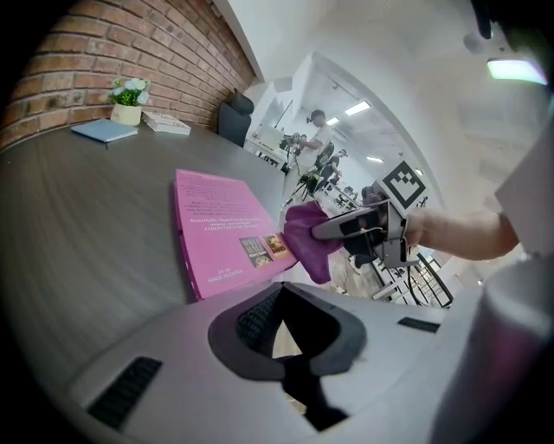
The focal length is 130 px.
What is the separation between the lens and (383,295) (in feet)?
6.286

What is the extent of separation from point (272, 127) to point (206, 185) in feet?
5.637

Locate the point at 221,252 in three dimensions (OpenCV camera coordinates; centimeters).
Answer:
(-6.6, 4.0, 14.0)

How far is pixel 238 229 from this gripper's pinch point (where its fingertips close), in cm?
10.7

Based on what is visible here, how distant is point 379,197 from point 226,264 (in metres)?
0.223

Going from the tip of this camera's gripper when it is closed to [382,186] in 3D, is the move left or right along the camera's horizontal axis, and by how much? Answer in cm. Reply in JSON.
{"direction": "right", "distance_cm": 13.0}

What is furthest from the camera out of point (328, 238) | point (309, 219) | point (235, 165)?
point (235, 165)

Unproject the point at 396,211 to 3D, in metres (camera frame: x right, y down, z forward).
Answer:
(0.157, -0.009, 0.139)

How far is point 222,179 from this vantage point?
27.7cm

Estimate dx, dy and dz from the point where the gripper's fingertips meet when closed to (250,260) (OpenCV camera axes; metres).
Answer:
(-0.043, -0.001, 0.045)

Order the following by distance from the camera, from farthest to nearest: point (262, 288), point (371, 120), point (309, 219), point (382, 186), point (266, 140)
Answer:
point (371, 120) → point (266, 140) → point (309, 219) → point (382, 186) → point (262, 288)

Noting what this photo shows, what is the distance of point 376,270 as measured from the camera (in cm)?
272.6

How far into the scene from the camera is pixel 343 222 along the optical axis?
0.600ft

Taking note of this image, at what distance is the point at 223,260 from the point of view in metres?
0.134

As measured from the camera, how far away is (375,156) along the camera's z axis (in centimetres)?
402.1

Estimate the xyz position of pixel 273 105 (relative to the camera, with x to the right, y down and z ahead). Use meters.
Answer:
(-0.096, -1.900, 1.800)

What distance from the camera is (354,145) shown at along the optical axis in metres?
4.161

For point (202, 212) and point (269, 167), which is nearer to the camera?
point (202, 212)

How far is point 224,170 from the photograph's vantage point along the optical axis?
390mm

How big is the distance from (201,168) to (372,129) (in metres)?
5.032

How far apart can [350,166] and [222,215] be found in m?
5.549

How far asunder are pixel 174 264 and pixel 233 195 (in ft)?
0.530

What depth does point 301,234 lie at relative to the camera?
219mm

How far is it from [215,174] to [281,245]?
0.917 ft

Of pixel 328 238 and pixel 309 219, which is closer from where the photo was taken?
pixel 328 238

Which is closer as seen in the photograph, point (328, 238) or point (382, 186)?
point (382, 186)

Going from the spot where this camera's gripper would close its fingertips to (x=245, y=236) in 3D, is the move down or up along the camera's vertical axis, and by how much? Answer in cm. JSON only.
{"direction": "up", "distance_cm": 2.7}
